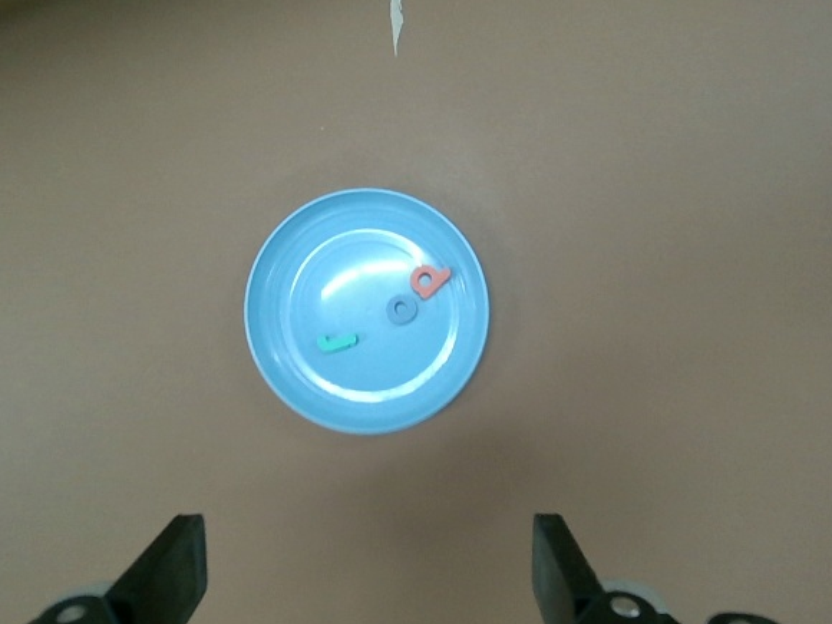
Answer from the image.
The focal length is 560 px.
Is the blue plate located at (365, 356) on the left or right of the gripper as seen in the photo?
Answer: Looks like left.
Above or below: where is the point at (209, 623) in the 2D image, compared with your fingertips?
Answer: In the 2D image, the point at (209, 623) is below the fingertips.
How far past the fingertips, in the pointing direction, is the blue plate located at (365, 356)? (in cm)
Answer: 30.0 cm from the fingertips.
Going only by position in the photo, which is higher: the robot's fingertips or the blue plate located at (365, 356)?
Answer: In the photo, the blue plate located at (365, 356) appears higher than the robot's fingertips.
